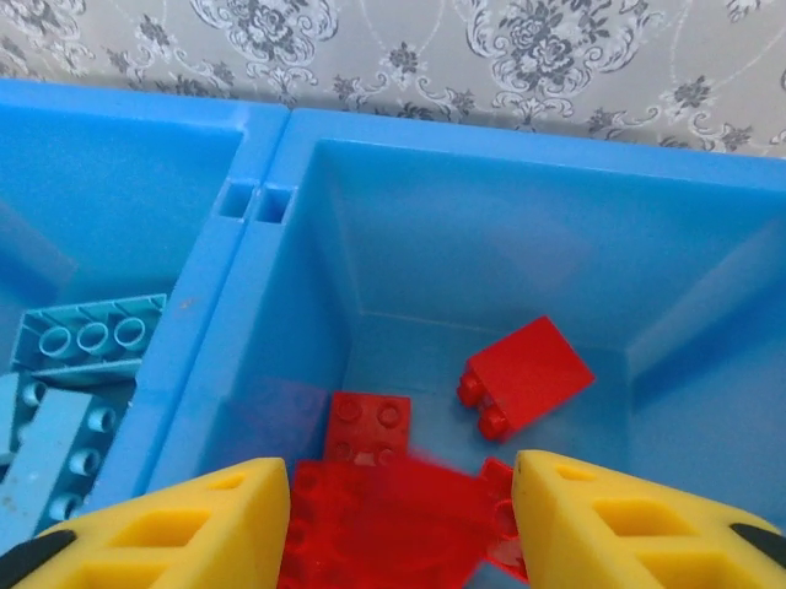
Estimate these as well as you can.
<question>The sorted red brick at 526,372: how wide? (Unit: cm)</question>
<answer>3.2 cm</answer>
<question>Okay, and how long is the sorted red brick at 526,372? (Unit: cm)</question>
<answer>4.7 cm</answer>
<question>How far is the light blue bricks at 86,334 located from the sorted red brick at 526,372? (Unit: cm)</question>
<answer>18.7 cm</answer>
